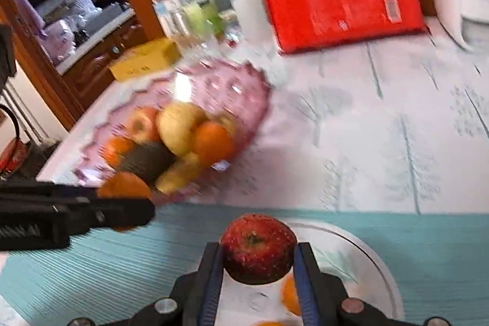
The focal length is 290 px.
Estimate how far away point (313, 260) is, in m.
0.104
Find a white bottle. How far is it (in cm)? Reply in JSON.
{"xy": [247, 3], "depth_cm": 52.0}
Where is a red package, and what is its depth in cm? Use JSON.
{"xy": [334, 1], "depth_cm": 42.0}
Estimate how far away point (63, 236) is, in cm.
10.4
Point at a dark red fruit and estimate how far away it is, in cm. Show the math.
Location: (257, 243)
Opposite edges: (258, 214), (258, 284)
Span in pixels = 284 - 214 = 70 px
Physical span ≈ 3.2 cm
Distance from the camera = focal length · physical span / span in pixels = 290 · 3.2 / 70 = 13.3 cm
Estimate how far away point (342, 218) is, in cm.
26.9
